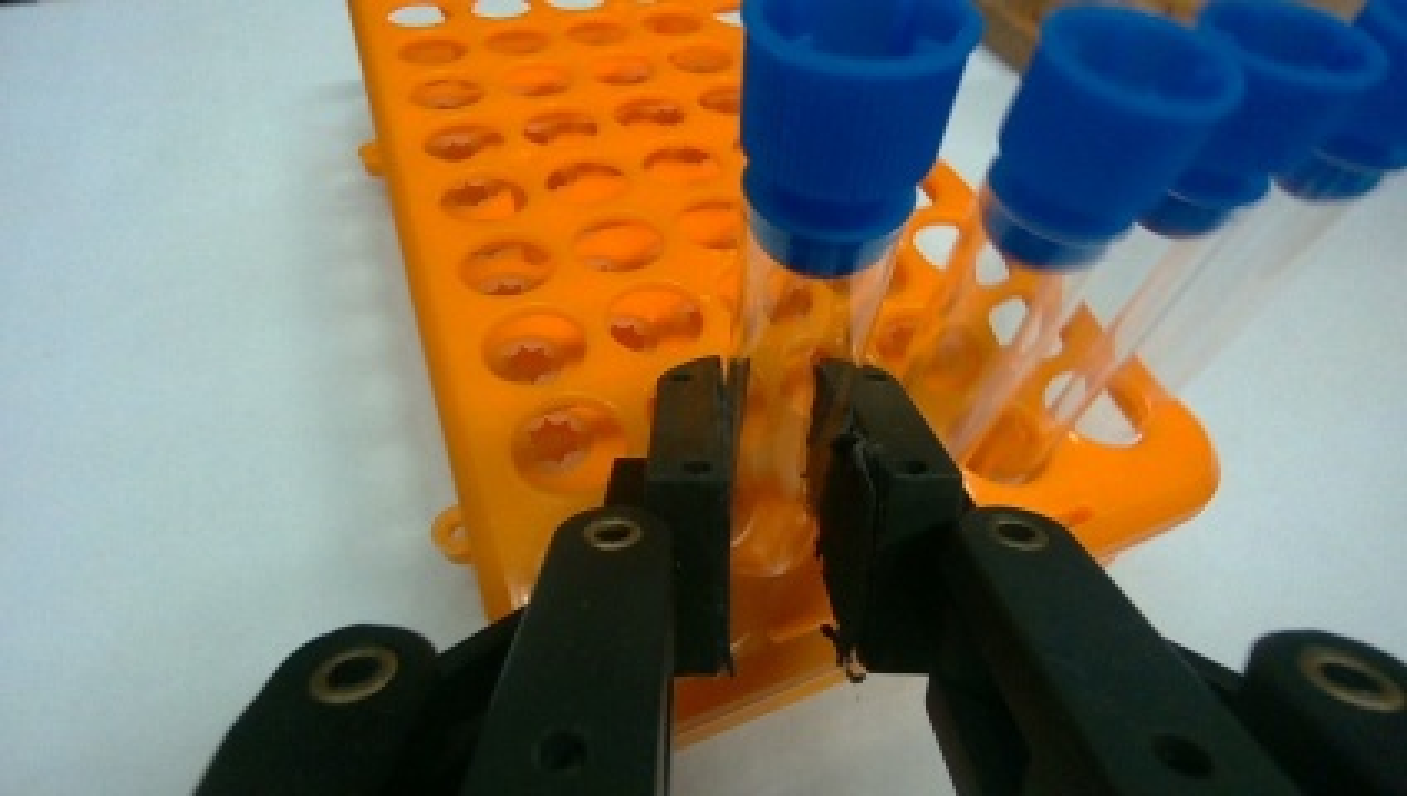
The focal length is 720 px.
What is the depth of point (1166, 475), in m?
0.12
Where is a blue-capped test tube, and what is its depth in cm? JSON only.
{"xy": [827, 263], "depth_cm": 6.1}
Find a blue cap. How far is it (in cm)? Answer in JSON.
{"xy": [824, 91], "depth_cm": 4.8}
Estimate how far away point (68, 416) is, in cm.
17.1
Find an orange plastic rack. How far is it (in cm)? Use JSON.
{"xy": [555, 157], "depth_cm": 16.4}
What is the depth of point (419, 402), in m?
0.18
